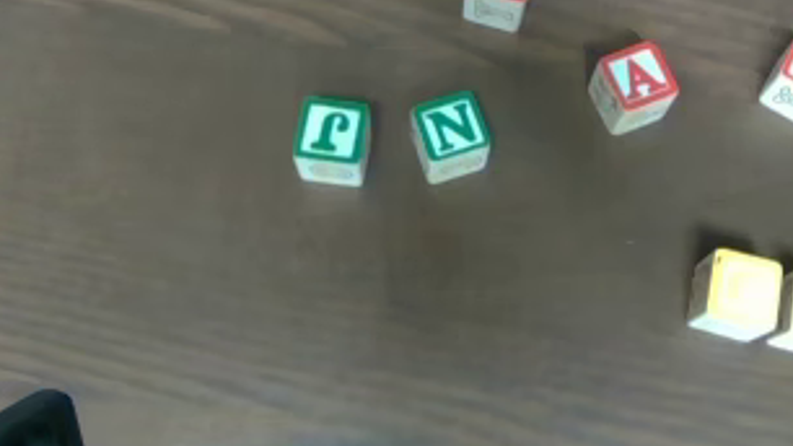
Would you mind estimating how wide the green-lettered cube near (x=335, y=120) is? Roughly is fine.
Approximately 32 mm.
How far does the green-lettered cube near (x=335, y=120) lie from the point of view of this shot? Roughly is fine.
377 mm or so.
